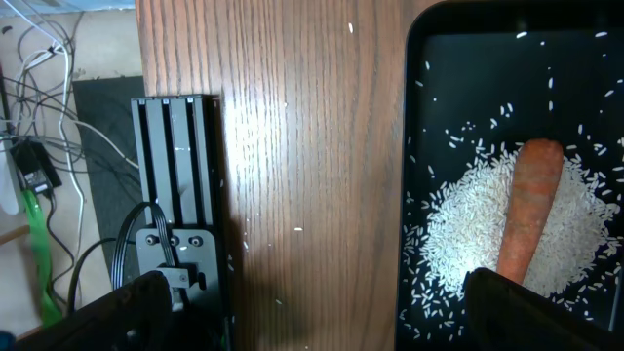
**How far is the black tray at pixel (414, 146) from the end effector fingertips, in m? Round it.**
0.18 meters

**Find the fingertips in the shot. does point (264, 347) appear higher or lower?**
lower

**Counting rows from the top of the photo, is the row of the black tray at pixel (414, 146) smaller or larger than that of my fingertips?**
smaller

